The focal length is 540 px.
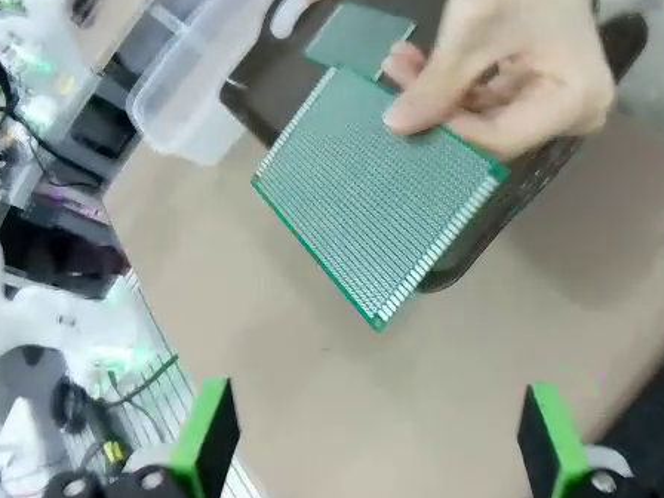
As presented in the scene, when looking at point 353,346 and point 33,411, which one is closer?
point 353,346

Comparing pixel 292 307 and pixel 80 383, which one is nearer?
pixel 292 307

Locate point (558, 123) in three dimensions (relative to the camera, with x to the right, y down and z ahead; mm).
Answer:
(103, -57, 223)

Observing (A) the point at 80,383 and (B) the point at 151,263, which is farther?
(A) the point at 80,383

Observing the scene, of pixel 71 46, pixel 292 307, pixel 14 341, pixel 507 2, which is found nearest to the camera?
pixel 507 2

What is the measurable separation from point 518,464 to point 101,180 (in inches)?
77.72

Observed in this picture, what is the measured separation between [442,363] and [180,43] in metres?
0.66

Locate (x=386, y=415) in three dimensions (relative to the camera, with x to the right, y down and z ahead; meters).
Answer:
(0.055, 0.174, 0.533)

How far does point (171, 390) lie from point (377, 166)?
0.80m

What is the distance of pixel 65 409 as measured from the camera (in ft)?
3.54

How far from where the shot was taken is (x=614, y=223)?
45.7 centimetres

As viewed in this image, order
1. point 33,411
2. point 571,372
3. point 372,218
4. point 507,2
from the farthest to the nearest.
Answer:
1. point 33,411
2. point 571,372
3. point 372,218
4. point 507,2

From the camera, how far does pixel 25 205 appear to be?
69.78 inches

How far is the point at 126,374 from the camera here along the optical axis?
0.98 metres

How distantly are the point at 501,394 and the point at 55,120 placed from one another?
174.7 centimetres

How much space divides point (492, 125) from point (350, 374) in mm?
396

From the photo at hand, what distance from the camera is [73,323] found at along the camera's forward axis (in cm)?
91.2

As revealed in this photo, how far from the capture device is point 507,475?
441mm

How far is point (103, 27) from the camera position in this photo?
1.69 meters

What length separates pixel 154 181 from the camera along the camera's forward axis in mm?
899

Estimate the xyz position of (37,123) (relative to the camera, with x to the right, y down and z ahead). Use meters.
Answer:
(-1.065, -0.443, 1.674)

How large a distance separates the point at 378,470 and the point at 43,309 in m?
0.69

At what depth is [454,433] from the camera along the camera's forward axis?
0.48 meters
